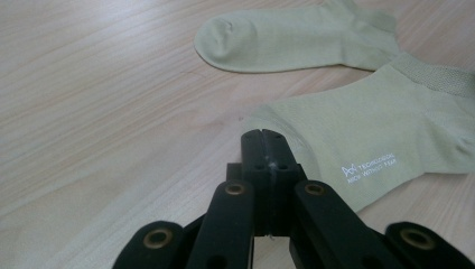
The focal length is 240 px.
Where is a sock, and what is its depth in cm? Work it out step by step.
Location: (374, 131)
Edges: (354, 83), (389, 190)
Apparent size = √((389 − 354)² + (190 − 83)²) = 113 px
Real size ≈ 8.5 cm
Depth = focal length × real size / apparent size = 240 × 8.5 / 113 = 18.1 cm
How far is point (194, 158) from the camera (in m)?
0.165
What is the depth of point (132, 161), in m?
0.159
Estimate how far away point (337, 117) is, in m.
0.176
